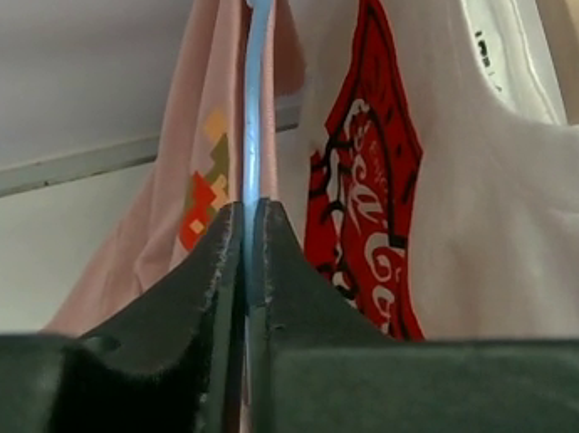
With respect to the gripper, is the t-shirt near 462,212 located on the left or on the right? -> Right.
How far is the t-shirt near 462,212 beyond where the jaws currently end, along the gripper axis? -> 5.6 centimetres.
